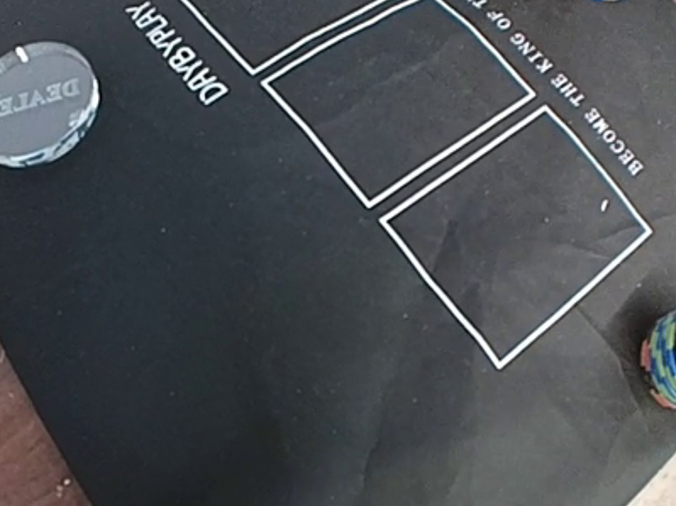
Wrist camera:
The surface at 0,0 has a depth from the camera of 24 cm.
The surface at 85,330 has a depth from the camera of 19 cm.
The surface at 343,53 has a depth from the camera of 24 cm.
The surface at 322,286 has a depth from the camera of 20 cm.
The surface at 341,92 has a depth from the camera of 23 cm.
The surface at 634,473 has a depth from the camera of 19 cm.
